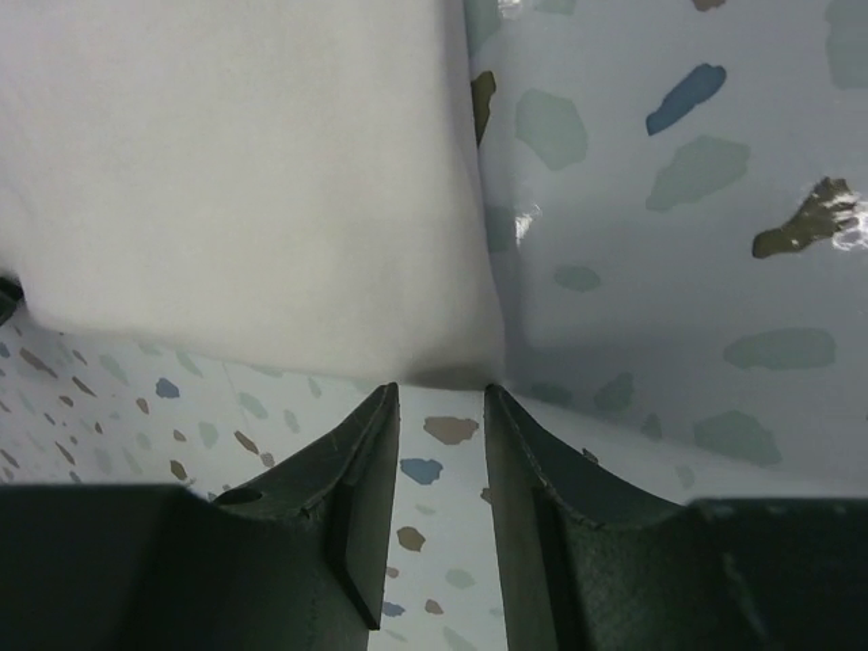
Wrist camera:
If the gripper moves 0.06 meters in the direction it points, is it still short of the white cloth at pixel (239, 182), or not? no
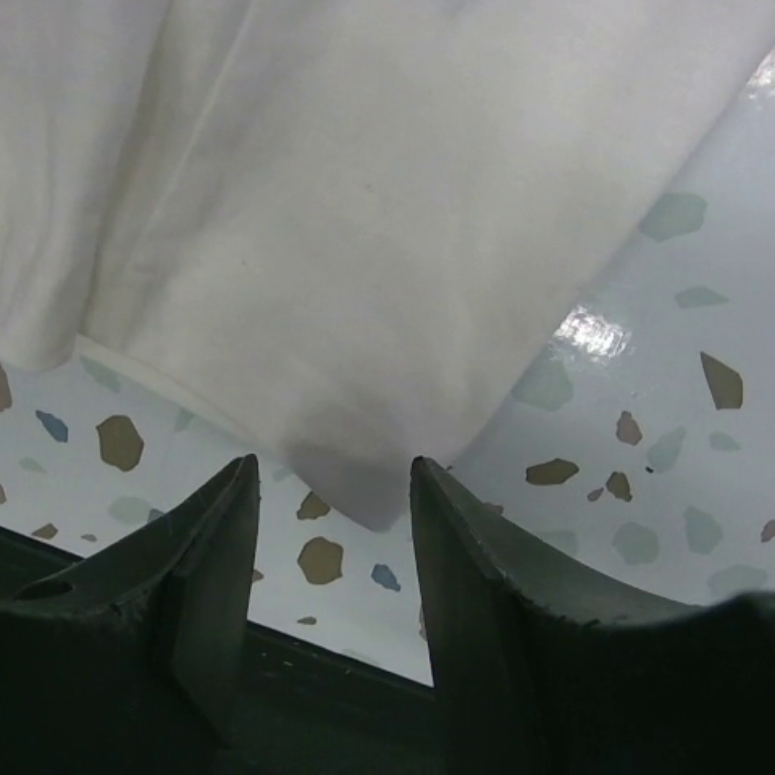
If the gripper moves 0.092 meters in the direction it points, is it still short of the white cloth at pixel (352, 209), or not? no
